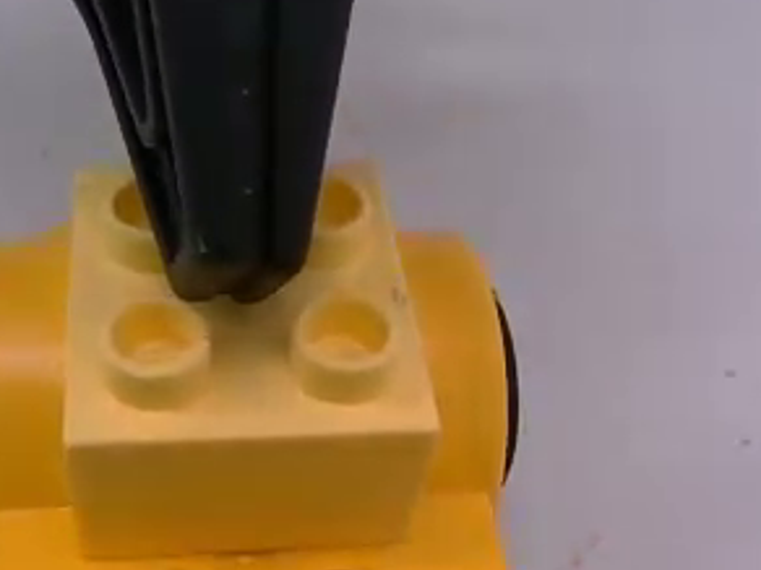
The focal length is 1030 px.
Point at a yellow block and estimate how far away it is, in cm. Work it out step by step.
Location: (274, 425)
Endpoints: (67, 365), (424, 358)
Apparent span = √((424 - 67)² + (365 - 358)²) = 357 px
Physical span ≈ 3.1 cm
Distance = focal length · physical span / apparent span = 1030 · 3.1 / 357 = 8.9 cm
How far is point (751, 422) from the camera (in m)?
0.14
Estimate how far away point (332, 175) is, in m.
0.10
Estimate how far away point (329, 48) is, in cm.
7.8
